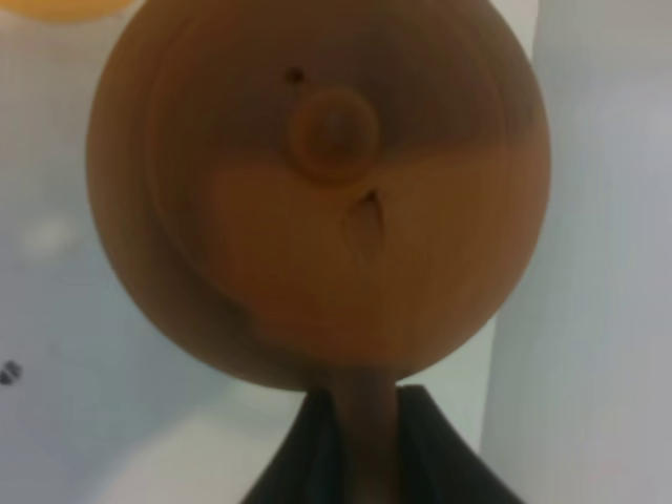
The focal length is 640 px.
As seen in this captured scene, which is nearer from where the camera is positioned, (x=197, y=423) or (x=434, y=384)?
(x=197, y=423)

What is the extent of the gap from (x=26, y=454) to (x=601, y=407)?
276mm

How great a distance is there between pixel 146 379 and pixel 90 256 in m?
0.044

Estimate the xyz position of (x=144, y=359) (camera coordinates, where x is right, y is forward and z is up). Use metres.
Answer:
(-0.058, 0.193, -0.032)

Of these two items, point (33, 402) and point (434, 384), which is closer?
point (33, 402)

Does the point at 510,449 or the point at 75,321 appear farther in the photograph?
the point at 510,449

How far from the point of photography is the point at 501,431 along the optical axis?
1.176ft

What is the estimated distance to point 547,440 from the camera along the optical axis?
350mm

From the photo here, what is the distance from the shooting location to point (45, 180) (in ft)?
0.523

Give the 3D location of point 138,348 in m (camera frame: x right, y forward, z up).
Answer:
(-0.059, 0.190, -0.028)

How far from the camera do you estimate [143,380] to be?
0.638ft

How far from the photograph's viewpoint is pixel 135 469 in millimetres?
199

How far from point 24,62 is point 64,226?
0.041 m

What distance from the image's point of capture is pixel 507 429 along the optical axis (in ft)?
1.172

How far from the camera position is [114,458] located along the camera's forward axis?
0.192m

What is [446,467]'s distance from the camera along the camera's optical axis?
0.284 feet

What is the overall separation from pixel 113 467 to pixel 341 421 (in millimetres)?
115

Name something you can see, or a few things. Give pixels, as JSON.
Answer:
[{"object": "brown teapot", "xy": [316, 188]}]
